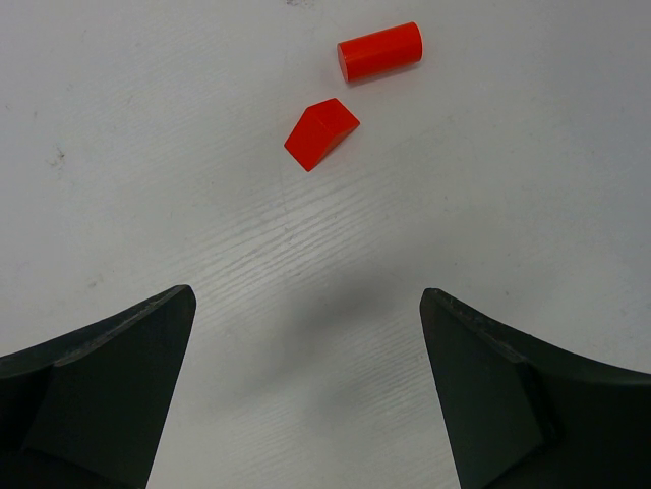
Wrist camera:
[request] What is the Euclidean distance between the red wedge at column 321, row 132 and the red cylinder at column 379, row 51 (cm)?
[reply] The distance is about 6.3 cm.
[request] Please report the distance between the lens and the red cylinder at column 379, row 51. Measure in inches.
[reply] 9.6 in from the camera.
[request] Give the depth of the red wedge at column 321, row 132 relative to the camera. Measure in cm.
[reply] Roughly 24.3 cm from the viewpoint.
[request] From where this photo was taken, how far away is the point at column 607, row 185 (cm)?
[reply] Around 26.0 cm.
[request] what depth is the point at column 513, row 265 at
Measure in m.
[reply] The camera is 0.259 m from the point at column 513, row 265.
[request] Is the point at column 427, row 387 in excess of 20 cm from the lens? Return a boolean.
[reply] True
